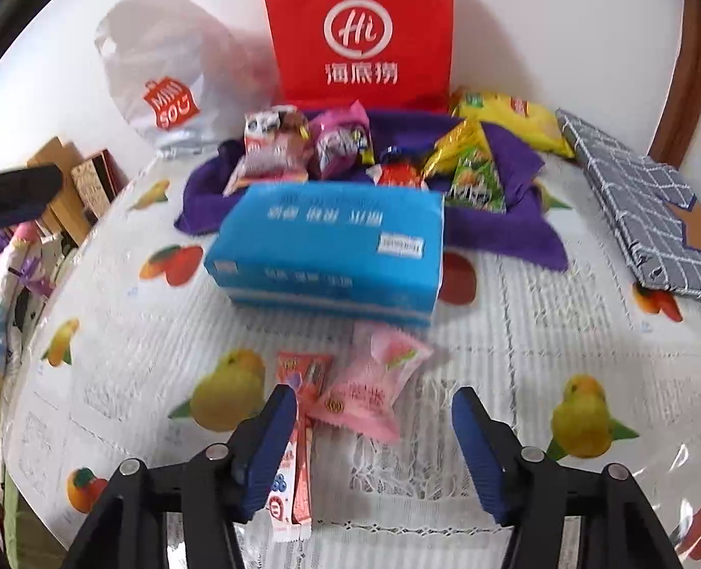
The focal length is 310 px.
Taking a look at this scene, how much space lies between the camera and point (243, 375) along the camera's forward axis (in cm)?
20.3

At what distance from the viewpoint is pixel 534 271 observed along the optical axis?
0.232 metres

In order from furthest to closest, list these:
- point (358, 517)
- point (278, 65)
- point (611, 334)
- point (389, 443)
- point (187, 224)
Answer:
point (278, 65) → point (187, 224) → point (611, 334) → point (389, 443) → point (358, 517)

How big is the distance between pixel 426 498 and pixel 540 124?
472 mm

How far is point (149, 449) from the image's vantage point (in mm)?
167

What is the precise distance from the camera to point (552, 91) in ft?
1.235

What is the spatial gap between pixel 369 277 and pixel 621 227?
0.278 metres

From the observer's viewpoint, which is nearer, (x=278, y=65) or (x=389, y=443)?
(x=389, y=443)

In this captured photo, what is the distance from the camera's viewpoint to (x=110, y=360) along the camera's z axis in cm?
21.8

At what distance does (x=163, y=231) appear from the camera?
31.9cm

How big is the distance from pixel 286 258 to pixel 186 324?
4.73 inches

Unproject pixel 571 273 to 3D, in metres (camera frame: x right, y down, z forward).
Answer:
(0.195, -0.014, 0.228)

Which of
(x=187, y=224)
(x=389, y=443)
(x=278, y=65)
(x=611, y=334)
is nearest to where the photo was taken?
(x=389, y=443)

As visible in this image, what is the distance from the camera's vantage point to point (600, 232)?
0.832ft

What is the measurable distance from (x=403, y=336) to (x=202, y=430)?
14.6 cm

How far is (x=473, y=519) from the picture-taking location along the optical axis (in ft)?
0.420

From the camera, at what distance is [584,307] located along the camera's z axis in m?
0.206

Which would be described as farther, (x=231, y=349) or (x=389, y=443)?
(x=231, y=349)

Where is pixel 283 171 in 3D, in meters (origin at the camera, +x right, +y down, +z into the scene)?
(-0.064, -0.106, 0.275)

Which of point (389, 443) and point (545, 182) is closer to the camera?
point (389, 443)

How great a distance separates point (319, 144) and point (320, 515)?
0.312m

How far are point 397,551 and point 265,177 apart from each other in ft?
1.034

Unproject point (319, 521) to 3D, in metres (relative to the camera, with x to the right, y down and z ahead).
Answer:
(-0.021, 0.133, 0.139)
